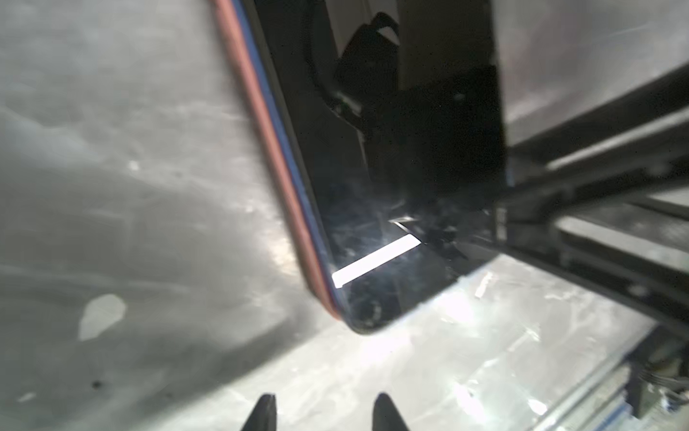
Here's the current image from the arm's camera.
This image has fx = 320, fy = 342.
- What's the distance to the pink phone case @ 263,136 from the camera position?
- 8.9 cm
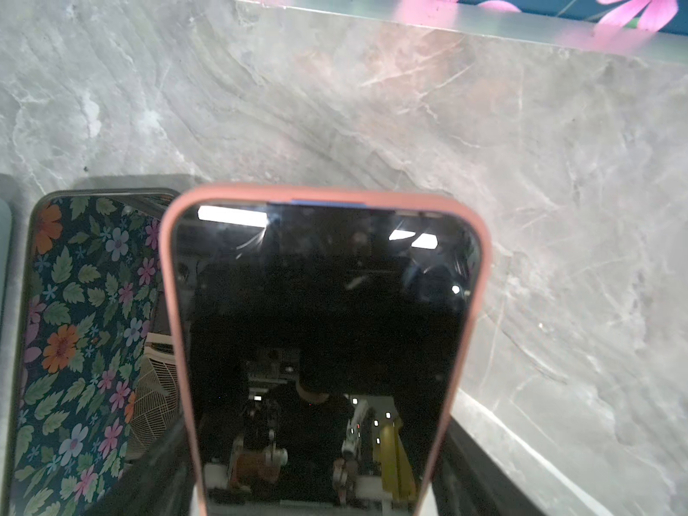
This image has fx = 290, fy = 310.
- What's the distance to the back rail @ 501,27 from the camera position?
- 17.5 cm
